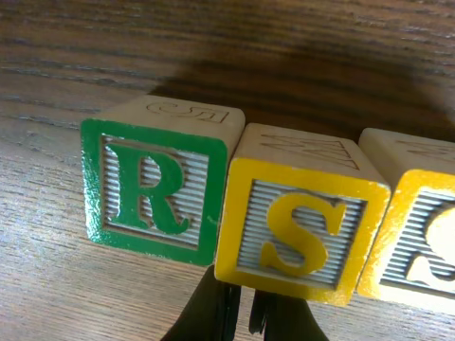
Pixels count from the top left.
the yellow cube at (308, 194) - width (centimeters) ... 3.0
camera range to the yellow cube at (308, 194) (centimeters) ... 5.9
